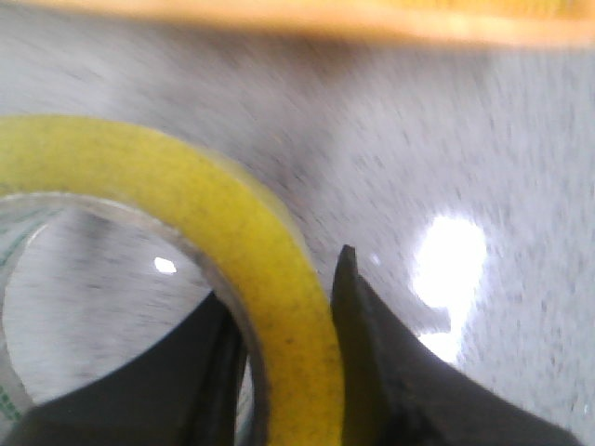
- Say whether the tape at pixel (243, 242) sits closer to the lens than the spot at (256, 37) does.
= Yep.
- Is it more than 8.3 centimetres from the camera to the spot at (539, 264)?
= Yep.
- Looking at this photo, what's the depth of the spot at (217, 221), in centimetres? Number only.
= 8.8
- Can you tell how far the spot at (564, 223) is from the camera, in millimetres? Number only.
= 198
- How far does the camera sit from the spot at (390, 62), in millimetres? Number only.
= 213
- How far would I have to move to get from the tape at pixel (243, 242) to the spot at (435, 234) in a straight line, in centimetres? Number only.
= 13.7
